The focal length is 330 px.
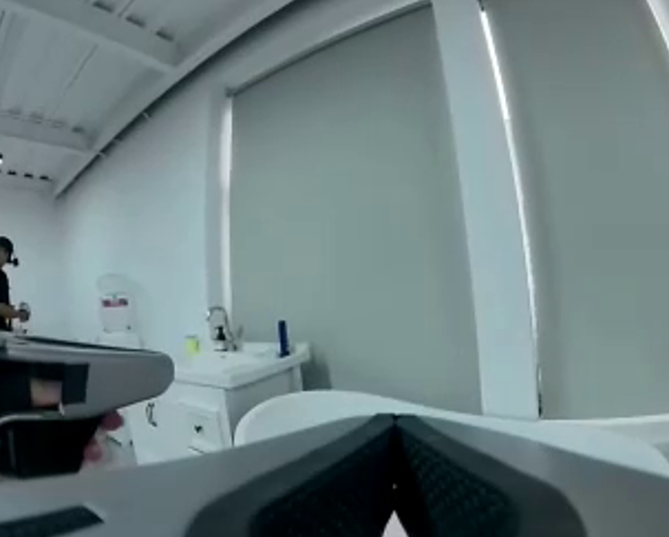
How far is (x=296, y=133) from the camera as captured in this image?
1.92 metres

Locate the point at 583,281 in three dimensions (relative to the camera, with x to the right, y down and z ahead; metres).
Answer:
(0.956, 0.061, 1.070)

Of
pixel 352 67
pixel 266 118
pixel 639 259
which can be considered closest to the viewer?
pixel 639 259

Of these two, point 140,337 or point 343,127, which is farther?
point 140,337

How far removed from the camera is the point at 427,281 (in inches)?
56.65

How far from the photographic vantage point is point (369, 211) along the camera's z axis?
1617 mm

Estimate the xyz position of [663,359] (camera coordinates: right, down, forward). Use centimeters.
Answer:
(122.2, 36.8, 87.8)

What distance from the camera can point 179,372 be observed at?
1.40 meters

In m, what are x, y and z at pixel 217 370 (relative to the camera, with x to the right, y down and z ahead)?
(-0.494, 0.421, 1.370)

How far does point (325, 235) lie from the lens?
69.59 inches

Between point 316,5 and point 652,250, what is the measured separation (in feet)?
6.95

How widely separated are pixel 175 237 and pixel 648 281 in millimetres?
2731

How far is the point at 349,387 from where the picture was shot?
1670 mm

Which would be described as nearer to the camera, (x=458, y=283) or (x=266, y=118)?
(x=458, y=283)

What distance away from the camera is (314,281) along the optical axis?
5.932 ft

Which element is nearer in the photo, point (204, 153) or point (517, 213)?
point (517, 213)

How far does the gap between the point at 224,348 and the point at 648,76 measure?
2.48 metres

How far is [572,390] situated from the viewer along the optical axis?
1.08m

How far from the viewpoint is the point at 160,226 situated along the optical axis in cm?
250.2

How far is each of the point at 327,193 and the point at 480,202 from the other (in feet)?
2.78

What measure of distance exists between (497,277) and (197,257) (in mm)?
1832

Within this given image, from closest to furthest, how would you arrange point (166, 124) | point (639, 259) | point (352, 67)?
point (639, 259), point (352, 67), point (166, 124)

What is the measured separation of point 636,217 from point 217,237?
7.514ft
